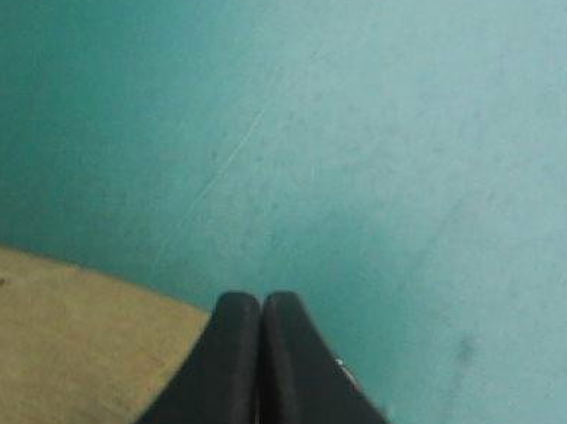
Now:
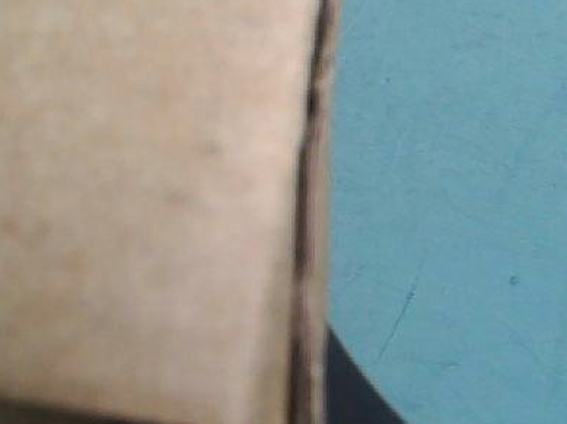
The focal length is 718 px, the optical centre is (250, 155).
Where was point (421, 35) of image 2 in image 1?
[313, 159]
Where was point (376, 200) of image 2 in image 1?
hidden
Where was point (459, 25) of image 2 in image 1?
[353, 145]
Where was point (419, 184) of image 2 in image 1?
hidden
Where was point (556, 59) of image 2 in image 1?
[453, 177]
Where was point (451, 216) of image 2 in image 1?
hidden
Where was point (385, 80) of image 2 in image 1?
[275, 211]
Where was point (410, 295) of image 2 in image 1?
out of view
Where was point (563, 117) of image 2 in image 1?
[453, 242]
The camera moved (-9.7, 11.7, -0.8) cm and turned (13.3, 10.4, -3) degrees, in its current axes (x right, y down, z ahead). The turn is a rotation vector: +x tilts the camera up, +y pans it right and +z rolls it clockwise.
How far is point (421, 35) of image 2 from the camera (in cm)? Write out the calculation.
Match in image 1: (313, 159)
Lens distortion: small
With the camera's turn undone = (313, 159) rotated by (-13.3, -10.4, 3) degrees = (177, 329)
Parallax in y = 329 − 35 = 294 px
Pixels from centre = 329 − 155 = 174 px
Depth = (focal length × move down − pixels from centre × move ahead) ÷ parallax = (718 × 11.7 − 174 × (-0.8)) ÷ 294 = (8400.6 − (-139.2)) ÷ 294 = 8539.8 ÷ 294 = 29.0 cm
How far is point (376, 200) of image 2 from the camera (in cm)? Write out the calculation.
Match in image 1: hidden, so can't triangulate
Depth ≈ 26.5 cm
